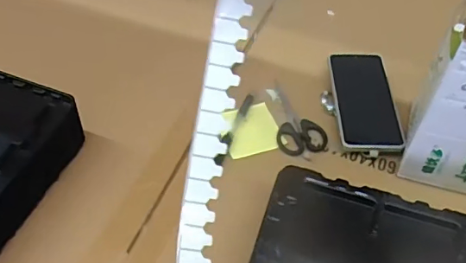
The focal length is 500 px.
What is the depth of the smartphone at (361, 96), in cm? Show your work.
Edge pixels: (355, 54), (374, 151)
Real size across the line of sight ≈ 13.0 cm
Size in the image = sqrt((374 - 355)^2 + (151 - 54)^2) = 99 px
Distance from the camera = focal length * real size / size in the image = 500 * 13.0 / 99 = 65.7 cm
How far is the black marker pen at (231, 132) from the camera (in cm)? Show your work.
Edge pixels: (250, 93), (215, 164)
Real size across the line of sight ≈ 10.1 cm
Size in the image = sqrt((250 - 215)^2 + (164 - 93)^2) = 79 px
Distance from the camera = focal length * real size / size in the image = 500 * 10.1 / 79 = 63.9 cm
